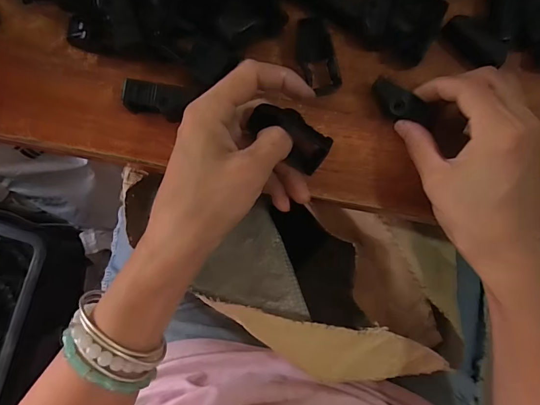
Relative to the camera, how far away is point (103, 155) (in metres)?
0.260

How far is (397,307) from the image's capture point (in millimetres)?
349

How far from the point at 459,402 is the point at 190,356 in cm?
25.9

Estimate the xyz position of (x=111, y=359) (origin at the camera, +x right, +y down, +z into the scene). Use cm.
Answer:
(-8.7, 8.7, 20.9)

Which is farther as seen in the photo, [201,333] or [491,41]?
[201,333]

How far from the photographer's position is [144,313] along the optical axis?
0.685ft

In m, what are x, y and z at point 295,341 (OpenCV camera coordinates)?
(0.018, 0.102, 0.278)

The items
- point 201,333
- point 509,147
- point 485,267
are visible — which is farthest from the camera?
point 201,333

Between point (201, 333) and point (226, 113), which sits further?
point (201, 333)

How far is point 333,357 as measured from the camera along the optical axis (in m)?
0.291

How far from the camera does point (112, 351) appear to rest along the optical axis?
0.691 feet

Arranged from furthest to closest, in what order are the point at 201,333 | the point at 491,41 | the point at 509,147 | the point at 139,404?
the point at 201,333 → the point at 139,404 → the point at 491,41 → the point at 509,147

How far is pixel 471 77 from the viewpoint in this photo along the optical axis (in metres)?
0.224

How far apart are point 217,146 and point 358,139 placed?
0.115 m

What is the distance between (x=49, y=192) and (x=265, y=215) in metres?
0.547

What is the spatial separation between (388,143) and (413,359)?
0.598 ft

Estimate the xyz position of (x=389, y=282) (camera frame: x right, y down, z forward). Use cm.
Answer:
(11.0, 7.4, 34.9)

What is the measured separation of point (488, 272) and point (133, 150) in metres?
0.237

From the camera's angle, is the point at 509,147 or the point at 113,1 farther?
the point at 113,1

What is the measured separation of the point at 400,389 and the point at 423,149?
0.237 metres

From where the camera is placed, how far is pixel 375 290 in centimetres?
34.8

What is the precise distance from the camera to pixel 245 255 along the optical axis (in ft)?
1.169

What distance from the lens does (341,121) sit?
26.8 cm
